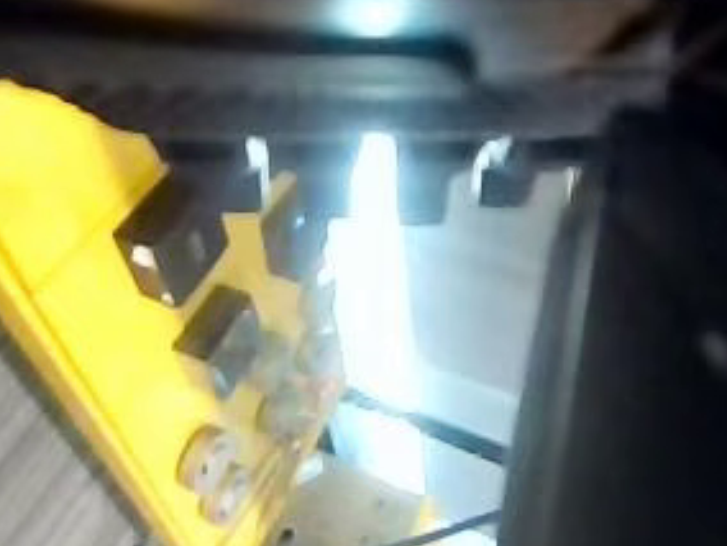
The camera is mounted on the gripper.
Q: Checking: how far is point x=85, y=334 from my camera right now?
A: Looks like 90.9cm.
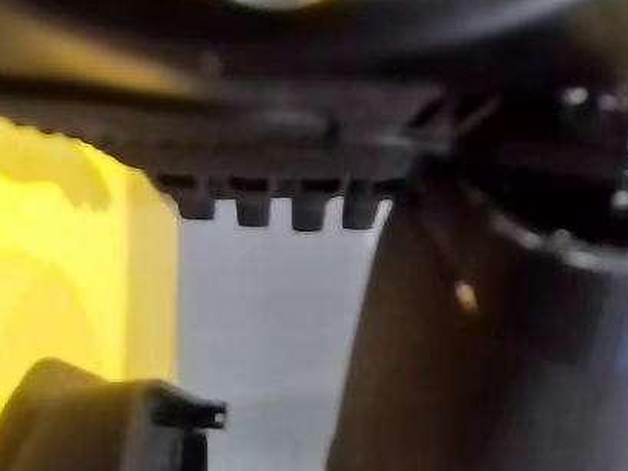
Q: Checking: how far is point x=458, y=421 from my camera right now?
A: Looks like 5.8cm.
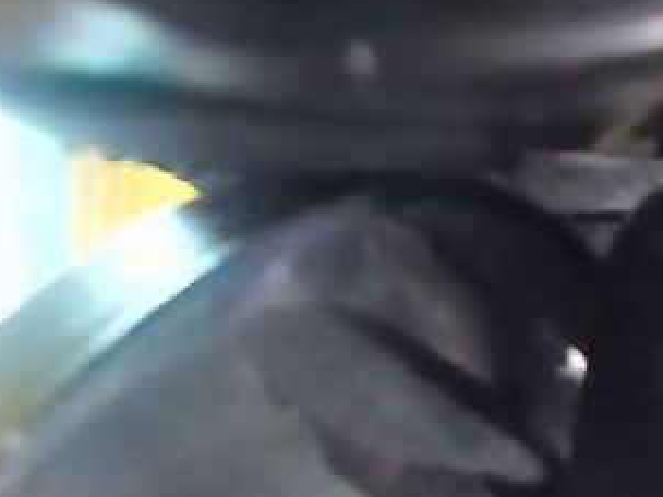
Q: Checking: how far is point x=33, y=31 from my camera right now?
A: Looks like 6.0cm.
